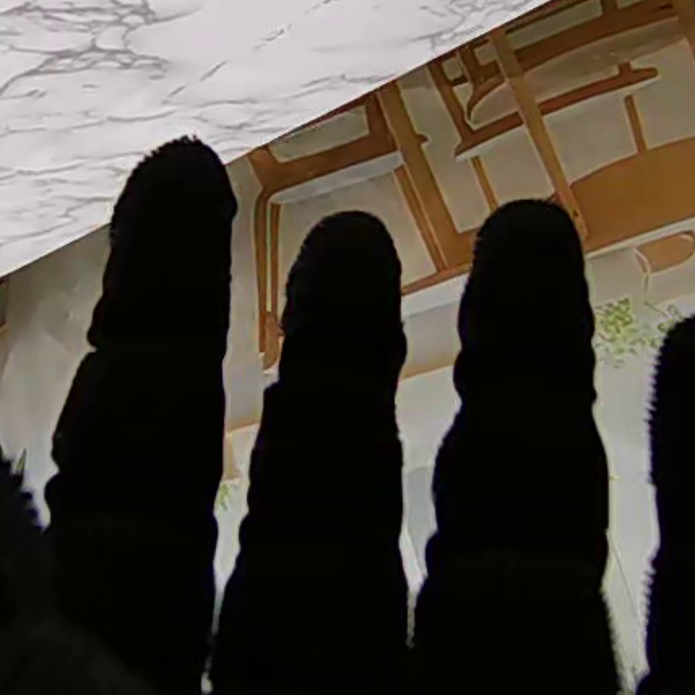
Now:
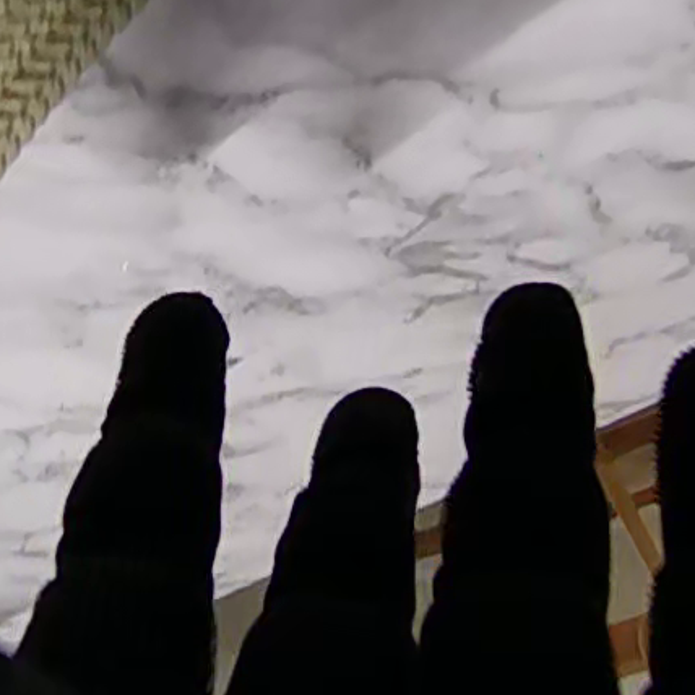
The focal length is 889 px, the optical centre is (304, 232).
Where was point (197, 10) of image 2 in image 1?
out of view
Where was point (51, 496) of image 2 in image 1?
out of view
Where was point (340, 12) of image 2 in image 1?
out of view
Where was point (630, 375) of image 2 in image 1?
out of view
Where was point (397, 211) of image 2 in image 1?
out of view
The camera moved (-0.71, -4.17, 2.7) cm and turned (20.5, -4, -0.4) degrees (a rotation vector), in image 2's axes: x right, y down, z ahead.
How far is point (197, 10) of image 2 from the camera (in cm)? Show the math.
Match in image 1: out of view, so can't triangulate
Depth by eye ≈ 14.9 cm
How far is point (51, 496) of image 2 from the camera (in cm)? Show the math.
Match in image 1: out of view, so can't triangulate
Depth by eye ≈ 33.8 cm
